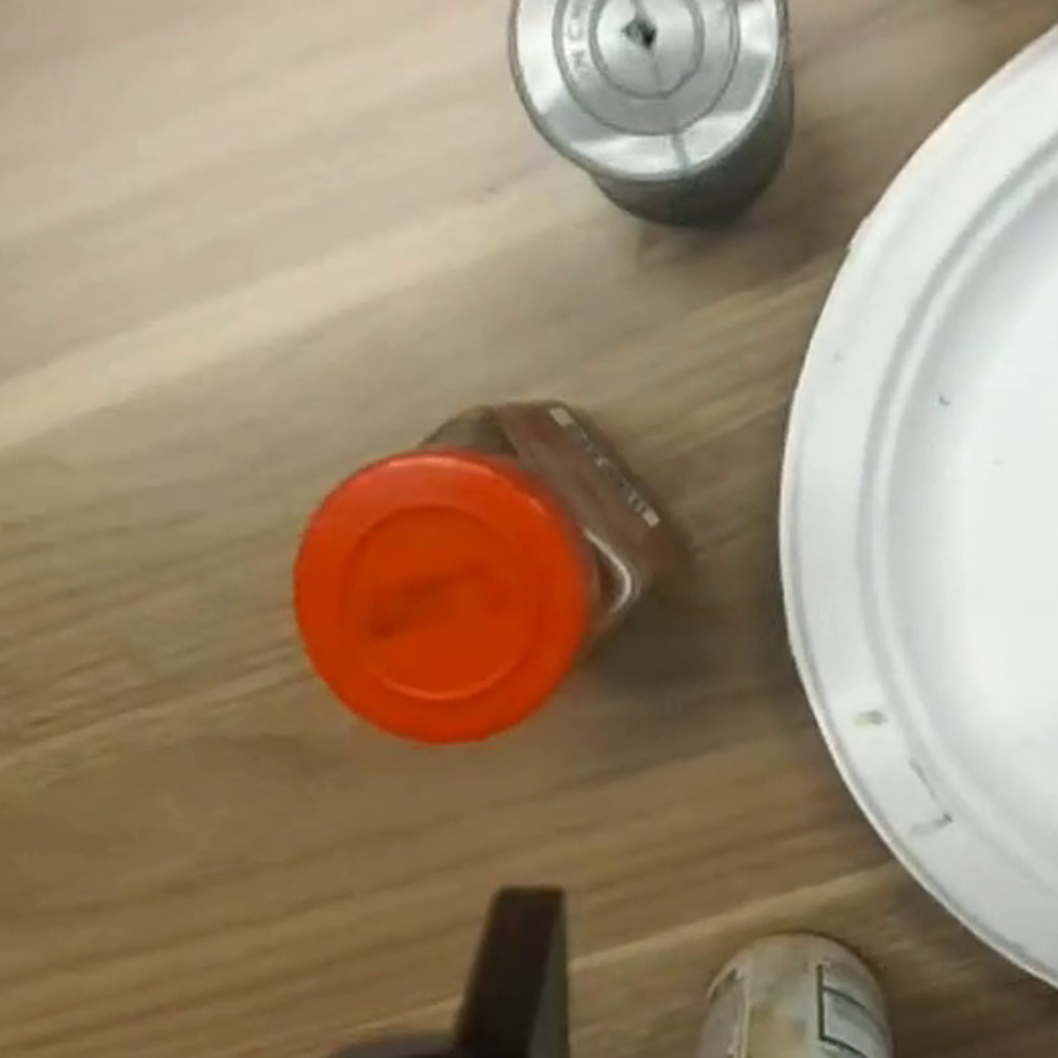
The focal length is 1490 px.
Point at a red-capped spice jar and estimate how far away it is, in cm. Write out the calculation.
Position in the image: (495, 544)
Edge pixels: (369, 467), (571, 669)
Size in the image = sqrt((571 - 369)^2 + (669 - 467)^2) = 286 px
Real size ≈ 4.1 cm
Distance from the camera = focal length * real size / size in the image = 1490 * 4.1 / 286 = 21.4 cm
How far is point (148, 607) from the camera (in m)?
0.33
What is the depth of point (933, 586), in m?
0.31
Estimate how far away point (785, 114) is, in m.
0.27
